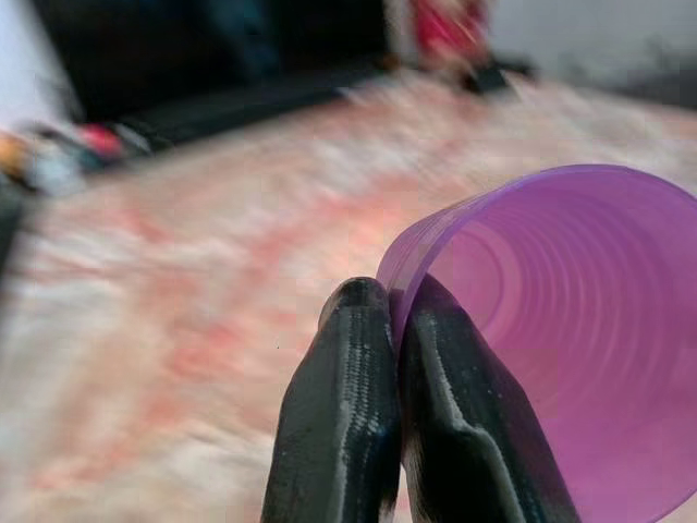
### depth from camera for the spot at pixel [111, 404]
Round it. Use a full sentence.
The spot at pixel [111, 404] has a depth from the camera of 0.34 m.

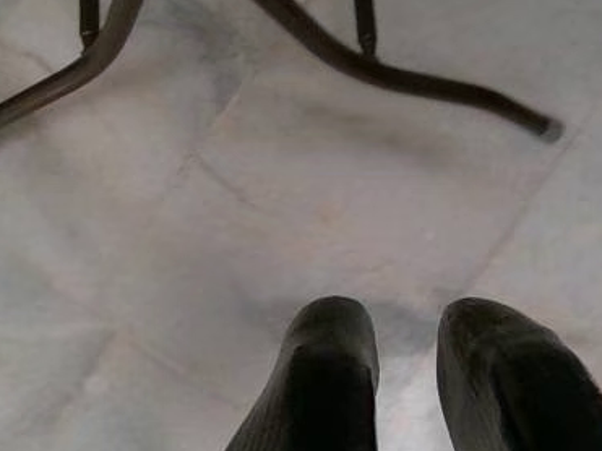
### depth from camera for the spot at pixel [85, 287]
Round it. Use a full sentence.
The spot at pixel [85, 287] has a depth from the camera of 0.70 m.

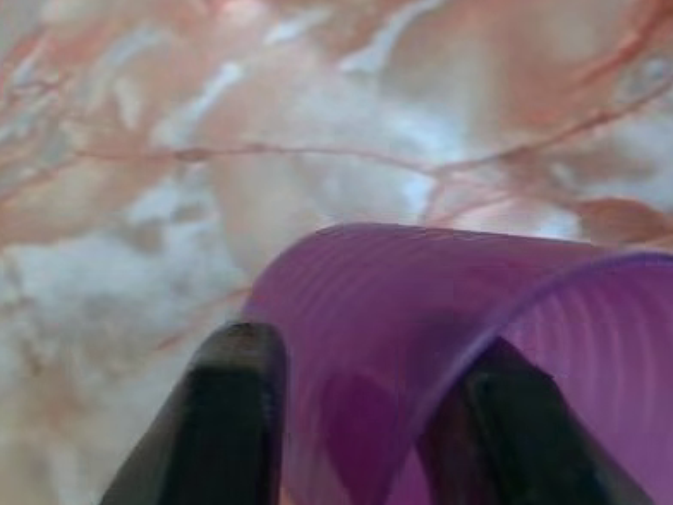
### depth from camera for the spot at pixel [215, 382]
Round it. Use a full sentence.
The spot at pixel [215, 382] has a depth from the camera of 0.07 m.

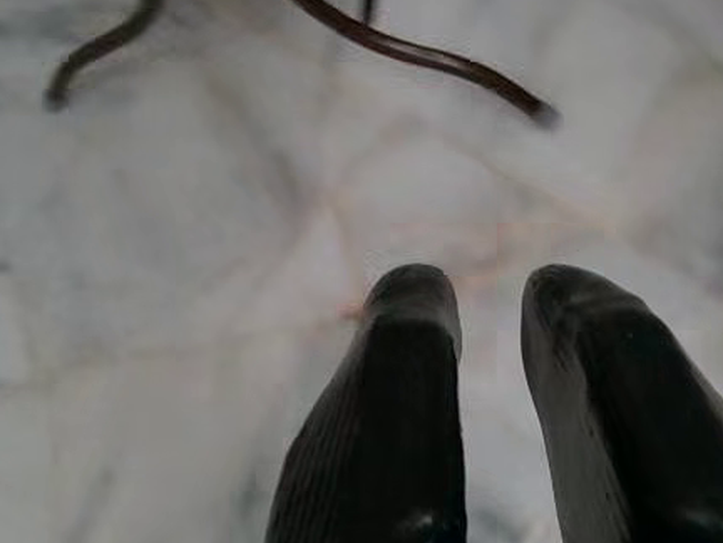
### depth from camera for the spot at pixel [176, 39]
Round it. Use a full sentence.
The spot at pixel [176, 39] has a depth from the camera of 0.91 m.

